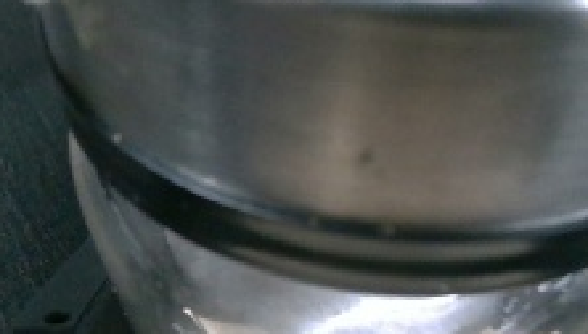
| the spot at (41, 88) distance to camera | 173 mm. |
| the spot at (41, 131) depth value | 162 mm. |
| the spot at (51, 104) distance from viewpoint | 169 mm. |
